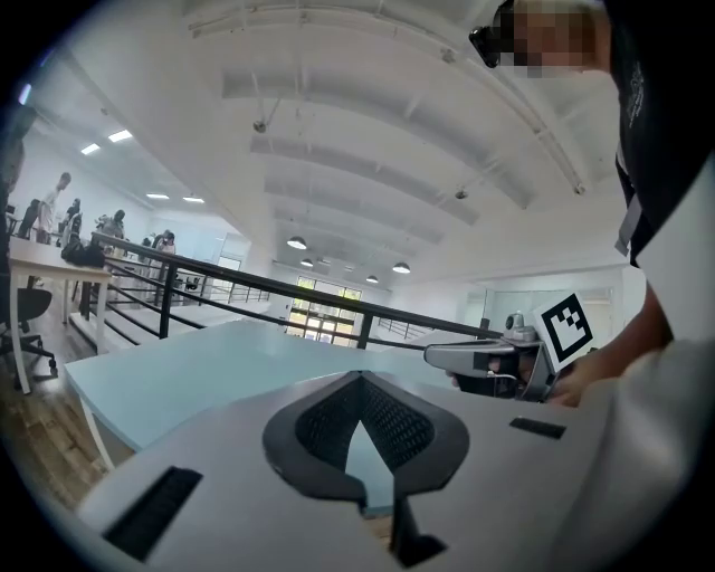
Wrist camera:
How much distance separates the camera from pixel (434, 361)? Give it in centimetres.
Around 20.1 centimetres
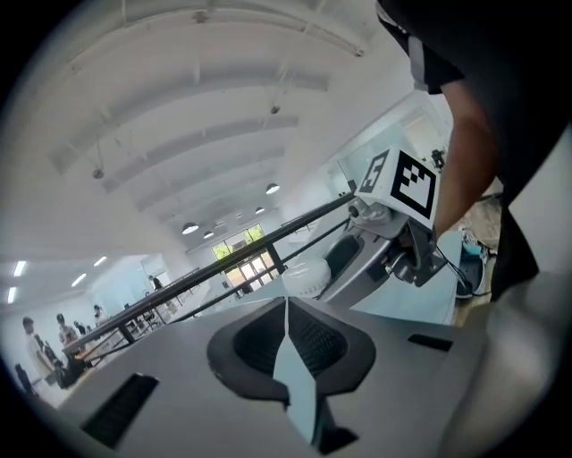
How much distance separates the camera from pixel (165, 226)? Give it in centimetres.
Around 455.8 centimetres
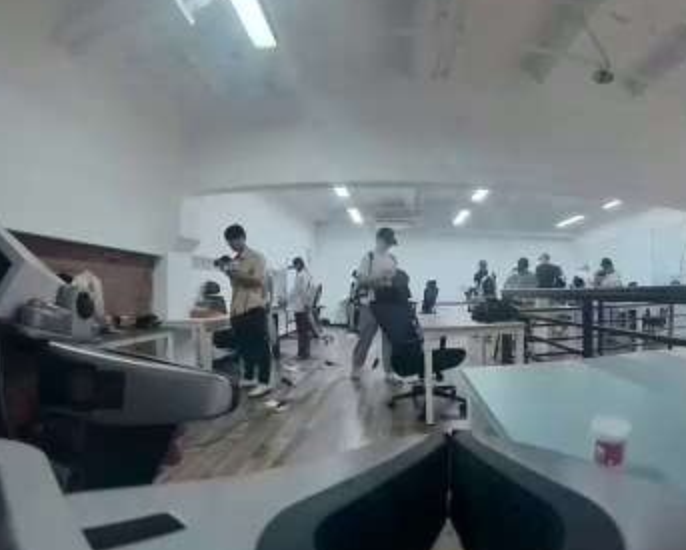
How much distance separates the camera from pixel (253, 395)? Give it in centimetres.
Around 298.7 centimetres
